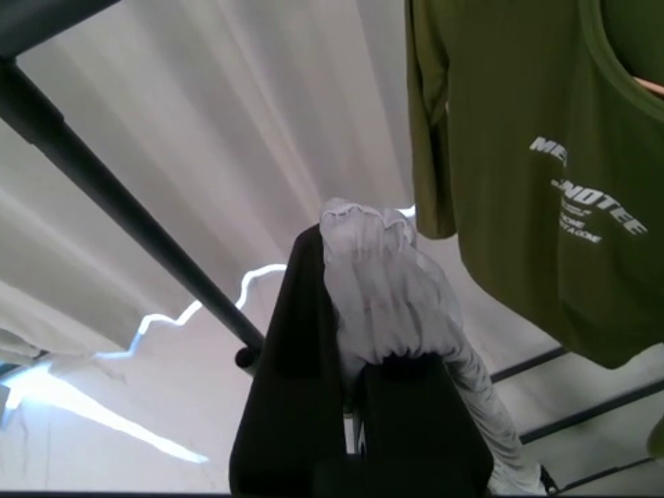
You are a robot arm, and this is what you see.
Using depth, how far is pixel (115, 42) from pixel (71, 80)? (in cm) 11.9 cm
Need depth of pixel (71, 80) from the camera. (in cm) 81.7 cm
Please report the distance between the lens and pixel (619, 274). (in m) 0.492 m
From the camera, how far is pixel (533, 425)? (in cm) 106.8 cm
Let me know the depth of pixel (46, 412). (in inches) 55.7 in
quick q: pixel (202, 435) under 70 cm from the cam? no
